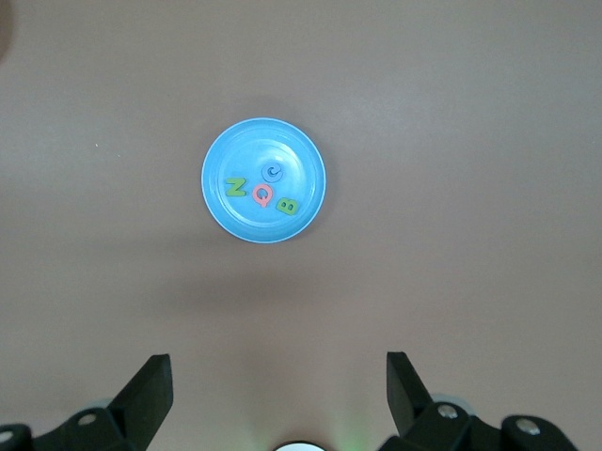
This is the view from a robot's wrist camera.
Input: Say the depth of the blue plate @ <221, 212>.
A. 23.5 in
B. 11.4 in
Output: A
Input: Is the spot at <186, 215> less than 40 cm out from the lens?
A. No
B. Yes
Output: A
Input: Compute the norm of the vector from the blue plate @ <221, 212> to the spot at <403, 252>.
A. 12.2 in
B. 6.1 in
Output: A
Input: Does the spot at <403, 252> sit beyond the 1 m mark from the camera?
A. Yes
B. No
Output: B
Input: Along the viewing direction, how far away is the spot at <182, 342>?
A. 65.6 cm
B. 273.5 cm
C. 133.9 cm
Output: A
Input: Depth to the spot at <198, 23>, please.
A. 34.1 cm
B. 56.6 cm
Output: B
